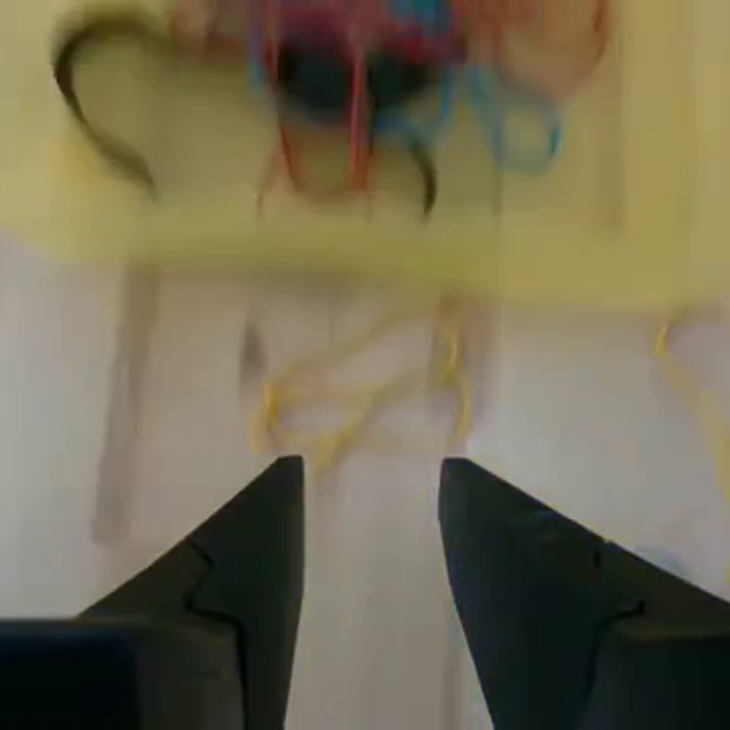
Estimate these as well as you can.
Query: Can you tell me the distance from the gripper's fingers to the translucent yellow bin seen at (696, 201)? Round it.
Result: 0.19 m
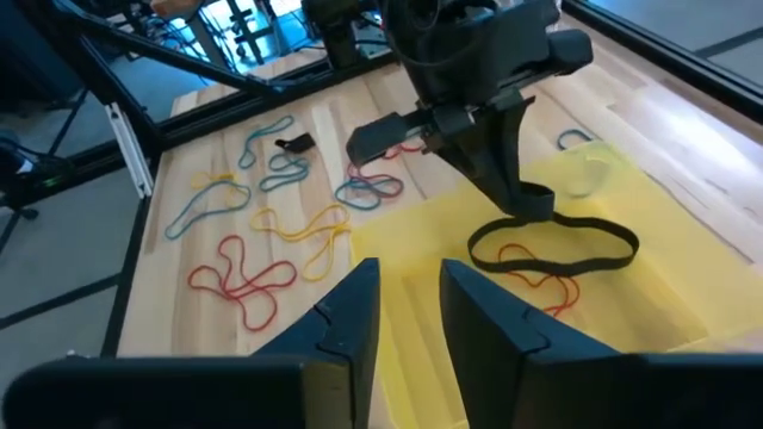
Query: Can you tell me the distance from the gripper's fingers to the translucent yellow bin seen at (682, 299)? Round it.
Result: 0.31 m
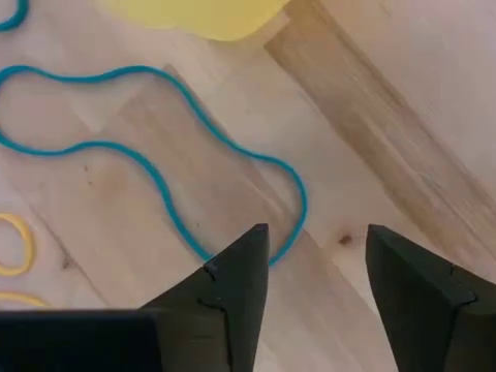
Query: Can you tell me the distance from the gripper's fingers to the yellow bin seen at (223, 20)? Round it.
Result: 0.08 m
